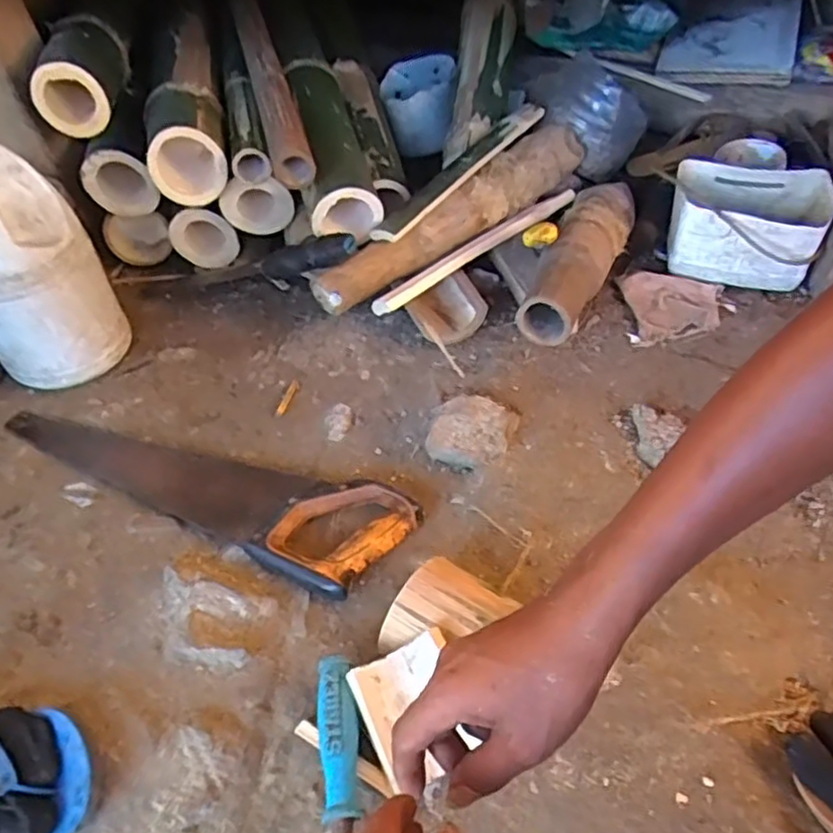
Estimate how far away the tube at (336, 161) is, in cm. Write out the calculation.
Opposite edges: (316, 60), (357, 241)
Actual size ≈ 24.9 cm
Apparent size = √((357 − 316)² + (241 − 60)²) = 186 px
Focal length ≈ 670 px
Distance = focal length × actual size / apparent size = 670 × 24.9 / 186 = 89.7 cm
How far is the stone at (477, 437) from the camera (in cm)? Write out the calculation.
Opposite edges: (431, 418), (509, 446)
Actual size ≈ 9.1 cm
Apparent size = √((509 − 431)² + (446 − 418)²) = 83 px
Distance = focal length × actual size / apparent size = 670 × 9.1 / 83 = 73.5 cm
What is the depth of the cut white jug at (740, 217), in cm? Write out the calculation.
Opposite edges: (669, 223), (832, 223)
Actual size ≈ 22.0 cm
Apparent size = 832 − 669 = 163 px
Distance = focal length × actual size / apparent size = 670 × 22.0 / 163 = 90.4 cm
